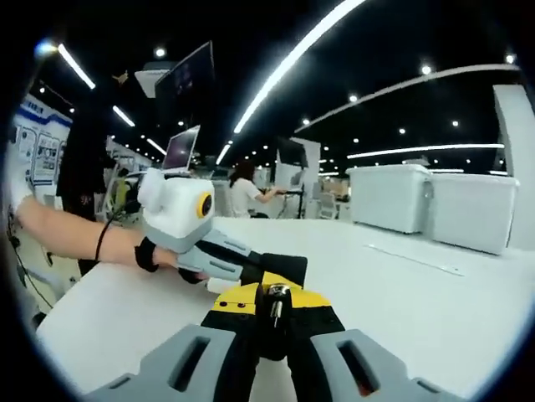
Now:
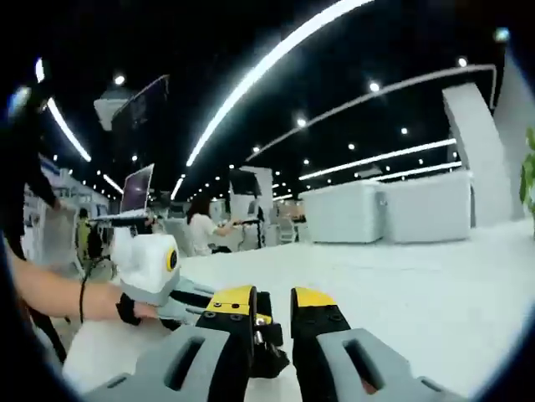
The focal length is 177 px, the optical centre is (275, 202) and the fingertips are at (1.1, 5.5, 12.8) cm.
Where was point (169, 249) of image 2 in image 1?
[203, 193]
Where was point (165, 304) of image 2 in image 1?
[188, 251]
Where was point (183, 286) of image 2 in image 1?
[213, 238]
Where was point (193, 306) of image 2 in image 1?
[219, 260]
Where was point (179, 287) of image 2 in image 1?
[208, 238]
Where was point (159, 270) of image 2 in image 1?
[187, 214]
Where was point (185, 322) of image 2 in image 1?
[205, 275]
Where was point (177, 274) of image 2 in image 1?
[209, 223]
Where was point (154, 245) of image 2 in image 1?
[185, 187]
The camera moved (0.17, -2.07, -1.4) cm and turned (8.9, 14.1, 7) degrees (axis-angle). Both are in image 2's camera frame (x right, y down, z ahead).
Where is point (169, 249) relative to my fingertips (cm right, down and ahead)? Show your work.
In image 1: (203, 193)
Lens distortion: too large to triangulate
Depth by eye ≈ 16.0 cm
Right of the camera ≈ -11.3 cm
Down from the camera ≈ 5.0 cm
Offset = (right, down, depth) - fingertips = (-11.3, 5.0, 16.0) - (1.1, 5.5, 12.8) = (-12.4, -0.5, 3.2) cm
Between the fingers? no
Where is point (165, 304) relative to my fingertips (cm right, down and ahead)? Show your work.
In image 1: (188, 251)
Lens distortion: too large to triangulate
Depth by eye ≈ 13.9 cm
Right of the camera ≈ -11.9 cm
Down from the camera ≈ 11.0 cm
Offset = (right, down, depth) - fingertips = (-11.9, 11.0, 13.9) - (1.1, 5.5, 12.8) = (-13.0, 5.5, 1.1) cm
Between the fingers? no
